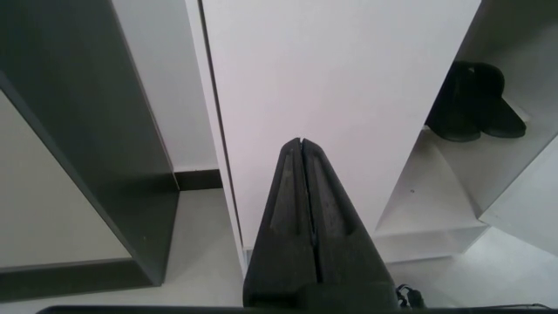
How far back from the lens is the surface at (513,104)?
~45.3cm
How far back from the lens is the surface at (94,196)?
~36.6cm
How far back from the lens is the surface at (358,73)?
~27.5cm
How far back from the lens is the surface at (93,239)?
~43.3cm
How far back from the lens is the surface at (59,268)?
~48.8cm
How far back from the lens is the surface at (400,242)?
~61.3cm
